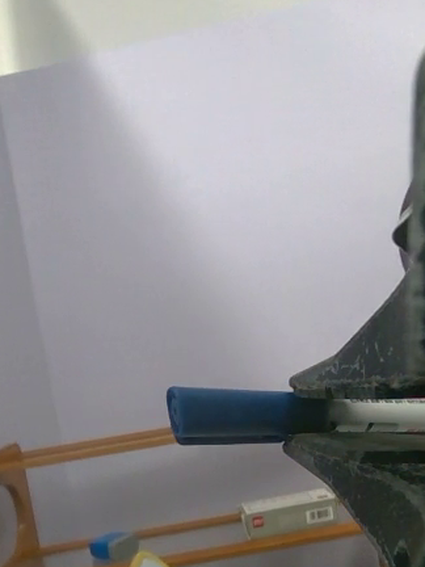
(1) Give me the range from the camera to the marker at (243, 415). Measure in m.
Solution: 0.128 meters.
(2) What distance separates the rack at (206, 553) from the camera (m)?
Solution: Roughly 0.612 meters.
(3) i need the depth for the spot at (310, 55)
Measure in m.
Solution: The depth is 0.909 meters.
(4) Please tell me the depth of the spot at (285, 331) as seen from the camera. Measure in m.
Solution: I'd estimate 0.849 meters.
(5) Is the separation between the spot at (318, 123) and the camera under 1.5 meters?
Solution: Yes.
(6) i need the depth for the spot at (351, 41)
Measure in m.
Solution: 0.906 meters or so.
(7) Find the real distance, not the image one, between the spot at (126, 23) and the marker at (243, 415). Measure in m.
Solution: It comes to 0.993 meters.
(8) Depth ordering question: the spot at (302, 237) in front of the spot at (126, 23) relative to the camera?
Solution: Yes.
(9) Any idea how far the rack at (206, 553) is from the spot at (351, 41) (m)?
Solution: About 0.756 meters, straight-line.
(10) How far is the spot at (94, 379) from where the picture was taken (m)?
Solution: Roughly 0.885 meters.
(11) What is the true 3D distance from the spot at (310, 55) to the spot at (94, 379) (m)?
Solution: I'd say 0.587 meters.
